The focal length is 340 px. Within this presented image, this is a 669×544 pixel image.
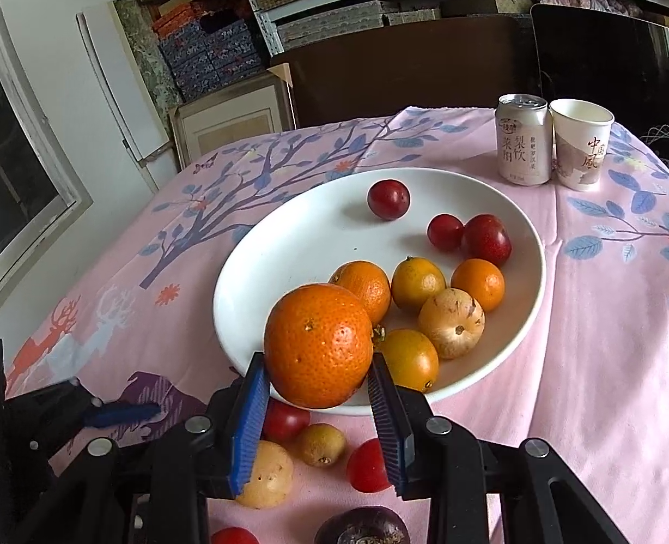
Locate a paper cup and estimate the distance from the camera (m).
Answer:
[579, 145], 0.248 m

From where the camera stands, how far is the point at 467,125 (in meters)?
0.454

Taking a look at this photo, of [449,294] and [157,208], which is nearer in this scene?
[449,294]

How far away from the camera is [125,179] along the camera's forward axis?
1.256m

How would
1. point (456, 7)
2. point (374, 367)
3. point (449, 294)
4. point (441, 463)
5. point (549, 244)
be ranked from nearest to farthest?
point (441, 463)
point (374, 367)
point (449, 294)
point (549, 244)
point (456, 7)

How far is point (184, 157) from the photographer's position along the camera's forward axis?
1.417 metres

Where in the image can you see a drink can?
(524,139)

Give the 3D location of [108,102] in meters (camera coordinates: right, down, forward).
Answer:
(-0.985, -0.755, 1.090)

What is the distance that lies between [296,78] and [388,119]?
0.762 m

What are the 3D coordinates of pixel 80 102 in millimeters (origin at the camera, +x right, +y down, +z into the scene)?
(-1057, -726, 973)

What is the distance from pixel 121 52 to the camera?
41.30 inches

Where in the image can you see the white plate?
(307, 244)

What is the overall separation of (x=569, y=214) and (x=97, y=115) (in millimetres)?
1603

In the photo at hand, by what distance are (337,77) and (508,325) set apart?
113.9cm

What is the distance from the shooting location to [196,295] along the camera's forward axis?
329mm

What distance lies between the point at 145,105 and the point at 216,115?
40.5cm

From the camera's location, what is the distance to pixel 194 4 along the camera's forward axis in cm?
107.3

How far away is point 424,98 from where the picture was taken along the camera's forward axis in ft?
3.256

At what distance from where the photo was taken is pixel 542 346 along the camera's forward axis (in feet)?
0.614

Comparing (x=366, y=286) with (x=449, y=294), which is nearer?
(x=449, y=294)
